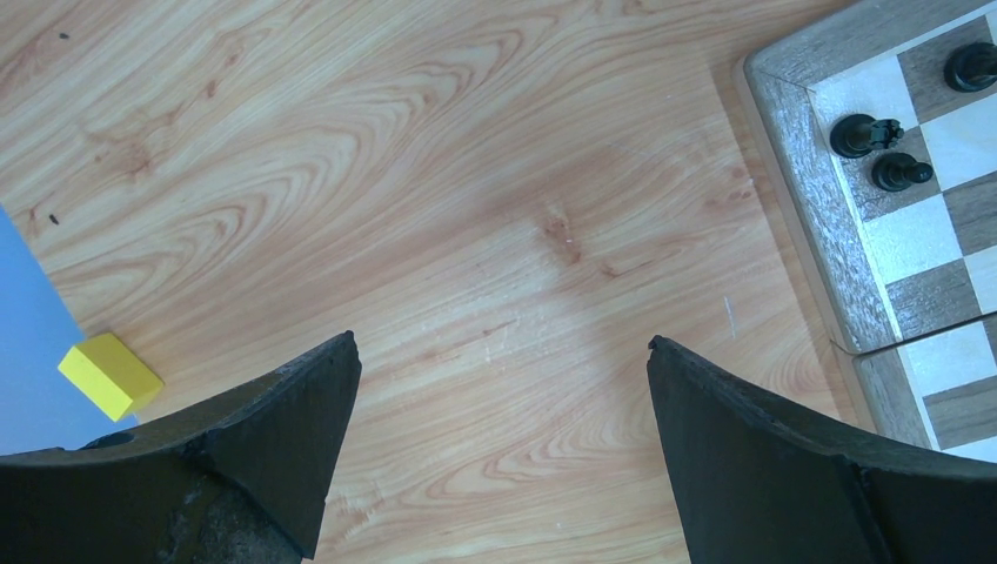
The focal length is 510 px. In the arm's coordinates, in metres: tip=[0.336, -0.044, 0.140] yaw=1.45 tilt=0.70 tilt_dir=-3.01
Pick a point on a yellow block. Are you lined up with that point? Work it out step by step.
Yellow block: at (105, 370)
Spot straight below the gripper: (552, 268)
Gap right in the picture ≈ -0.275 m
Gap up in the picture ≈ -0.074 m
Picture right, in the arm's axes = (cos(yaw), sin(yaw)) = (cos(1.45), sin(1.45)) = (0.121, 0.993)
Picture up, in the arm's axes = (-sin(yaw), cos(yaw)) = (-0.993, 0.121)
Move = gap right × picture right + gap up × picture up = -0.275 × (0.121, 0.993) + (-0.074) × (-0.993, 0.121) = (0.040, -0.282) m
New position = tip + move = (0.336, -0.044) + (0.040, -0.282) = (0.376, -0.326) m
Length of the move = √(0.040² + (-0.282)²) = 0.285 m
Lined up (within 0.02 m)? 0.285 ≥ 0.02, so no
